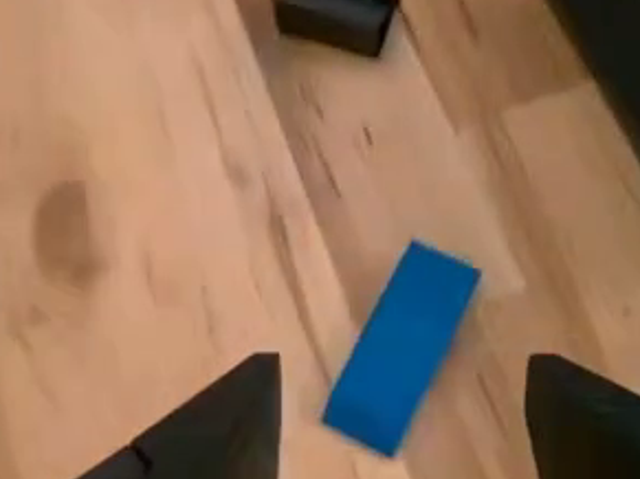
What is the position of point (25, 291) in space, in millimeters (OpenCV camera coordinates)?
(-77, 14, 189)

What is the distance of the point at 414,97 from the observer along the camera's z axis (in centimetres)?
20.1

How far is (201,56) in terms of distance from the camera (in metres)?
0.21

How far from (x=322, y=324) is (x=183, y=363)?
0.04m

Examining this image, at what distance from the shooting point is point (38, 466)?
0.559 feet

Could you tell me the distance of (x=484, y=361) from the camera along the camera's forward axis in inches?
6.65

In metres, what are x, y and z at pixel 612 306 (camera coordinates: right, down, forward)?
(0.072, 0.016, 0.171)

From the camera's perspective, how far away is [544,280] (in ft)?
0.57

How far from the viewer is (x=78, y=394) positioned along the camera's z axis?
176 mm

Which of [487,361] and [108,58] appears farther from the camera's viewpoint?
[108,58]

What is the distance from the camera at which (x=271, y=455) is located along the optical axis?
0.10 meters

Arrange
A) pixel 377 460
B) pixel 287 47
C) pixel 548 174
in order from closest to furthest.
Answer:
pixel 377 460
pixel 548 174
pixel 287 47

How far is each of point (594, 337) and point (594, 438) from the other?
0.10 meters

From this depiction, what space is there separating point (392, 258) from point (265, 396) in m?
0.10

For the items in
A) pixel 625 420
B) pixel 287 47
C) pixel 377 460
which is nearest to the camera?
pixel 625 420

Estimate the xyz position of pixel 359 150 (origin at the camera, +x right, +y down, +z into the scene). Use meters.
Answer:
(0.011, -0.024, 0.196)

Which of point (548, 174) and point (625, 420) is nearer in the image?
point (625, 420)

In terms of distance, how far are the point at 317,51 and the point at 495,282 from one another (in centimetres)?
8.6

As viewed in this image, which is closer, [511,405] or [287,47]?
[511,405]

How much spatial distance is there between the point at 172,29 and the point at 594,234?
136 millimetres

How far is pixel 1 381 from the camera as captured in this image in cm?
18.0

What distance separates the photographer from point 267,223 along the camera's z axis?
7.48 inches

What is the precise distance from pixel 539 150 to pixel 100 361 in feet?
0.41
